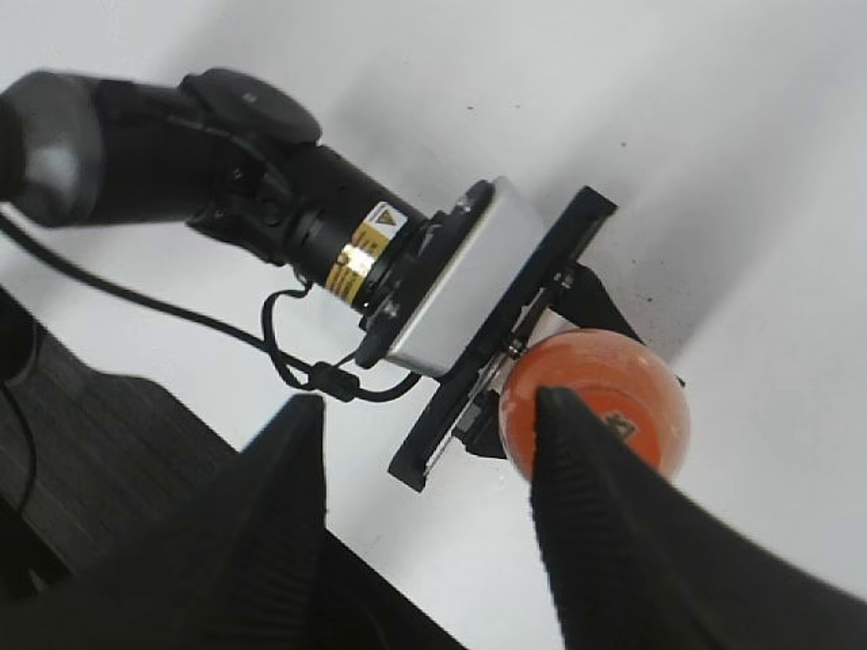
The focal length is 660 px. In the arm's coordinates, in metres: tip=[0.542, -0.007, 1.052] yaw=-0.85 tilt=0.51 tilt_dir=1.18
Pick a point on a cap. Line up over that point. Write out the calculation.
Cap: pixel (610, 393)
Where the gripper would land: (493, 389)
Error right in the image ≈ 0.034 m
Error up in the image ≈ 0.004 m
Image right, in the arm's axes = (cos(yaw), sin(yaw)) = (cos(-0.85), sin(-0.85)) = (0.660, -0.751)
Image up, in the arm's axes = (-sin(yaw), cos(yaw)) = (0.751, 0.660)
Move = error right * image right + error up * image up = 0.034 * (0.660, -0.751) + 0.004 * (0.751, 0.660) = (0.025, -0.023) m
Target = tip + move = (0.542, -0.007) + (0.025, -0.023) = (0.567, -0.030) m
Distance to move = sqrt(0.025^2 + (-0.023)^2) = 0.034 m
Lined up already (within 0.02 m)? 0.034 >= 0.02, so no
